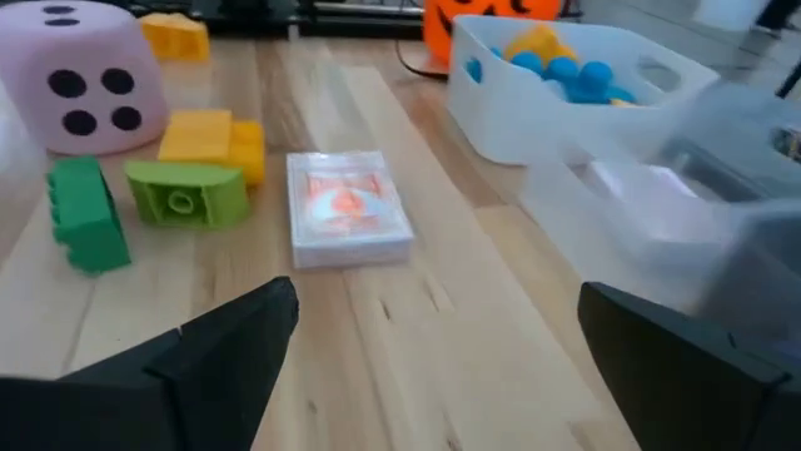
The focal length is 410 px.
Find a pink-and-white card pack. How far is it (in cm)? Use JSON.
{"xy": [348, 206], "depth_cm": 24.1}
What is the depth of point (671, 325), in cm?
7.8
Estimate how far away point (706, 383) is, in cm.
6.8
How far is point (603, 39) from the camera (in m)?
0.403
